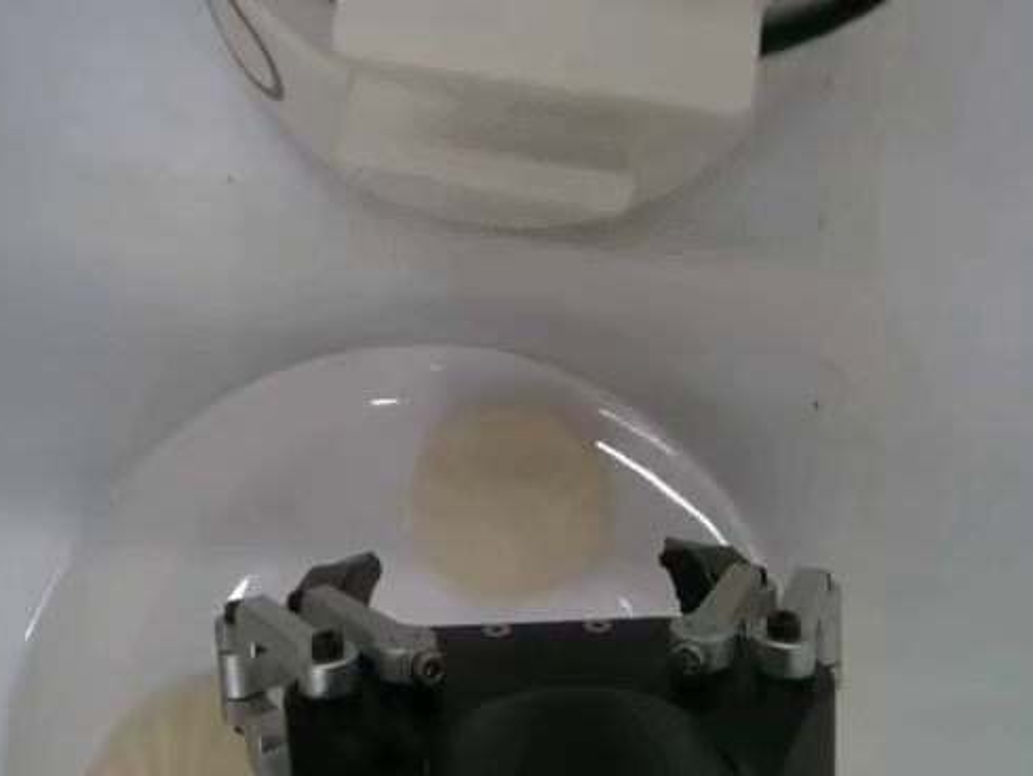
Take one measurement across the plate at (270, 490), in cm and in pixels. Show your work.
True span ≈ 27.7 cm
Edge pixels: (43, 609), (671, 436)
Span in pixels = √((671 − 43)² + (609 − 436)²) = 651 px
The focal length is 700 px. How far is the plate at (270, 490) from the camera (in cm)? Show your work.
Depth = focal length × true span / span in pixels = 700 × 27.7 / 651 = 29.8 cm
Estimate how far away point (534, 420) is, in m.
0.301
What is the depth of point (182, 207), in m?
0.313
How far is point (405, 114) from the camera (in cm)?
18.9
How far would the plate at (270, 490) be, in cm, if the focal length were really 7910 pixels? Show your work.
Depth = focal length × true span / span in pixels = 7910 × 27.7 / 651 = 336.6 cm
